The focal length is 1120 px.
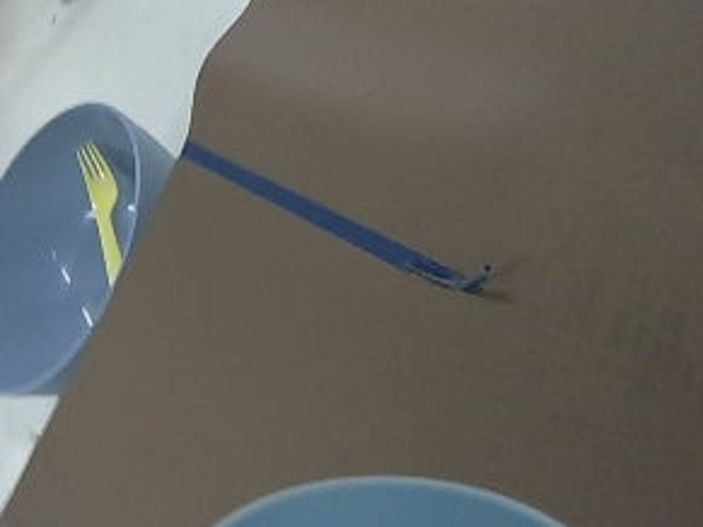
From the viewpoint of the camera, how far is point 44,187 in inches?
30.30

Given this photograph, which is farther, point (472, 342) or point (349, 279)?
point (349, 279)

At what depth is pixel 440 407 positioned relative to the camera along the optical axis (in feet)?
1.46

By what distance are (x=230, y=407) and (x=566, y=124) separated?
8.10 inches

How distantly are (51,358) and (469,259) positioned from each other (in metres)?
0.37

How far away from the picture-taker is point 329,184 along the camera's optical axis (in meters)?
0.53

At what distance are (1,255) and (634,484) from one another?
1.695 feet

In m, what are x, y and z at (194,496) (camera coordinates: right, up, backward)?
(-0.073, -0.107, -0.529)

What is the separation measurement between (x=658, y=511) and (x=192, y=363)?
258 millimetres

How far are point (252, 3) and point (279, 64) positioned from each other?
52mm

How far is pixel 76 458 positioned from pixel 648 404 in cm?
33.2

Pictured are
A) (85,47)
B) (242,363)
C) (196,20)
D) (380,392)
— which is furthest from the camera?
(85,47)

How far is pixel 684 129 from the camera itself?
1.322ft

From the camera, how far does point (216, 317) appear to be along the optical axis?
556 mm

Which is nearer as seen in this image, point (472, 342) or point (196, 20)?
point (472, 342)

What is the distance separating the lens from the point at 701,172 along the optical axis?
1.293 ft

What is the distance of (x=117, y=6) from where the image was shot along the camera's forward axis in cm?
93.0

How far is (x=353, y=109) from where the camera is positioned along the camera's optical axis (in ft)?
1.73

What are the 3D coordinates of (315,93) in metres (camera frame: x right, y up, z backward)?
(-0.018, 0.084, -0.552)

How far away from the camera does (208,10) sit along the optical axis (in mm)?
830

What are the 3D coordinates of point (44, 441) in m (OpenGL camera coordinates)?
(-0.169, -0.098, -0.627)

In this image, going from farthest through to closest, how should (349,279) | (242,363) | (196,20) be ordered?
1. (196,20)
2. (242,363)
3. (349,279)

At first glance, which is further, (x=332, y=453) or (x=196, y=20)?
(x=196, y=20)
